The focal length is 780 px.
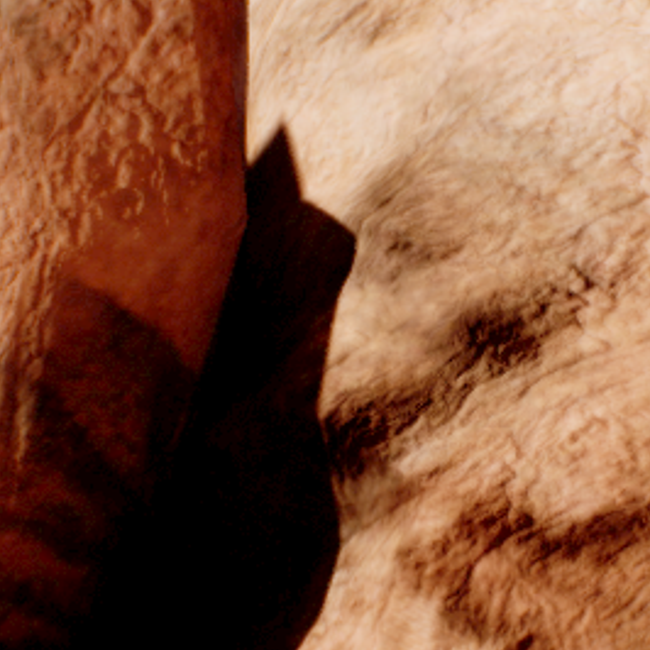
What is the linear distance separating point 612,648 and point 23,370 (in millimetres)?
2707

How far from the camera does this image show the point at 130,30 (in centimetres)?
356

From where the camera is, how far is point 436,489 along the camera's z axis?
3440 mm

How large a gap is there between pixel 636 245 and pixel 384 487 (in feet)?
5.48

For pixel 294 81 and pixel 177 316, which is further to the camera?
pixel 294 81

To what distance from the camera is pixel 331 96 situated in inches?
198

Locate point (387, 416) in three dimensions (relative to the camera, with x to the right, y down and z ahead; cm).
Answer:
(31, 44, 365)

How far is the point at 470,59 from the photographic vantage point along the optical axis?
453cm

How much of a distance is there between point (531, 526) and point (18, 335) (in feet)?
7.44

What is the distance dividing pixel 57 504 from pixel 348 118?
2.76 meters

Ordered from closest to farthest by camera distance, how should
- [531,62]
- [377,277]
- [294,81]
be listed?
[377,277]
[531,62]
[294,81]

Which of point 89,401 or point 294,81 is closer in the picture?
point 89,401

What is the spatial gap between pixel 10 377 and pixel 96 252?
23.9 inches

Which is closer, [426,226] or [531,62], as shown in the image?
[426,226]

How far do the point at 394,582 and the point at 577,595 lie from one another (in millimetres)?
829

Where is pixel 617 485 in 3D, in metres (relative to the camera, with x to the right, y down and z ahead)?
(1.30, 0.71, 3.26)

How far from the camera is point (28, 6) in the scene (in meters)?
3.49

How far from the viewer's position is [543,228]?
150 inches

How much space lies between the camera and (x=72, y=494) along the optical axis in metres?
3.58

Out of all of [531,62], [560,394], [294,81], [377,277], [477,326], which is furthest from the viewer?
[294,81]

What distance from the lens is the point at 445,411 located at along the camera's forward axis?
3.56 m

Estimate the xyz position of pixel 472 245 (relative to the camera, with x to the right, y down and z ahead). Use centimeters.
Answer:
(76, -39, 388)

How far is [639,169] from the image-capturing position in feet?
12.5
